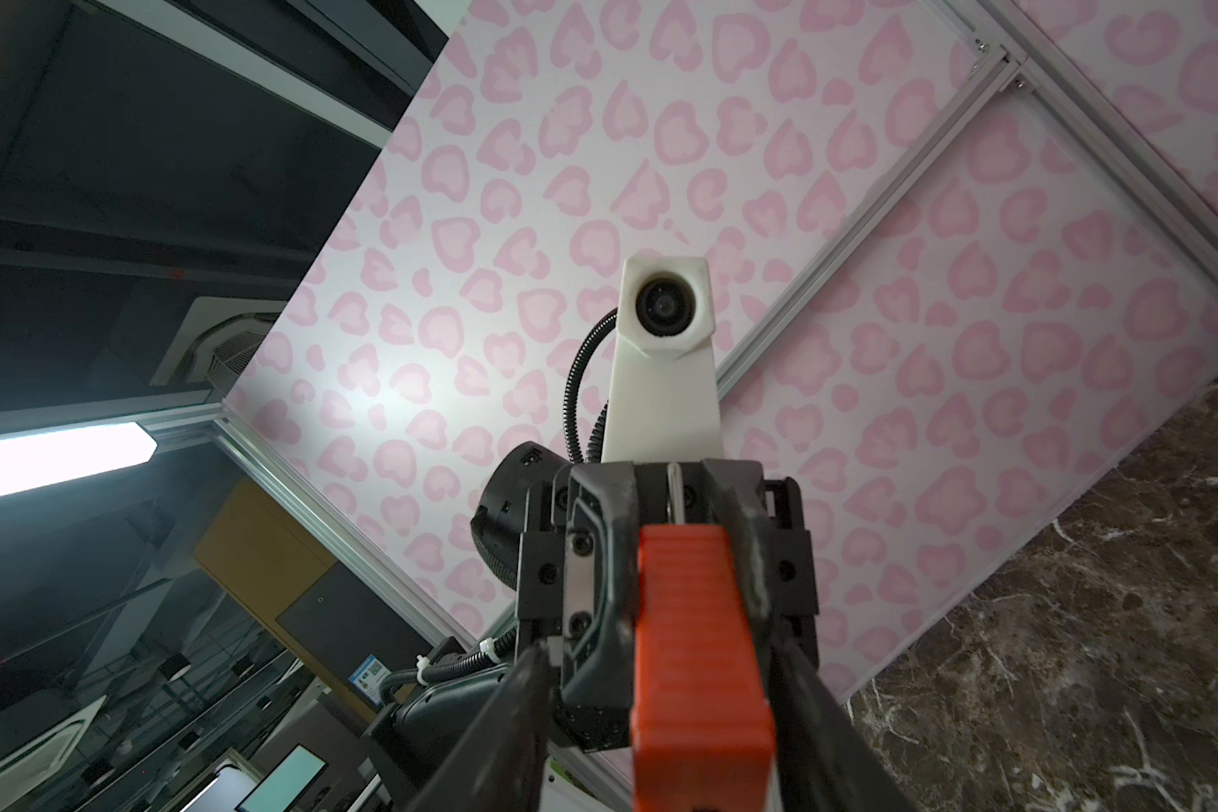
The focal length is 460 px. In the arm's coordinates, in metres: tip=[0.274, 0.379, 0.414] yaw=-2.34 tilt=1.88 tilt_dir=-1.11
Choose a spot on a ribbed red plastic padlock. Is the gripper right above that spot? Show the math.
Ribbed red plastic padlock: at (701, 637)
Spot straight below the gripper: (651, 672)
Offset right in the picture: about 0.016 m
Offset up in the picture: about -0.017 m (as if seen from straight overhead; perspective puts the point's pixel above the landing spot)
Picture right, in the arm's axes = (cos(yaw), sin(yaw)) = (cos(-2.34), sin(-2.34)) = (-0.696, -0.718)
Picture up, in the arm's axes = (-sin(yaw), cos(yaw)) = (0.718, -0.696)
Move = offset right * picture right + offset up * picture up = 0.016 * (-0.696, -0.718) + (-0.017) * (0.718, -0.696) = (-0.023, 0.000) m
Target = tip + move = (0.274, 0.379) + (-0.023, 0.000) = (0.251, 0.379) m
Distance to move = sqrt((-0.023)^2 + 0.000^2) = 0.023 m
Lined up (within 0.02 m)? 0.023 >= 0.02, so no
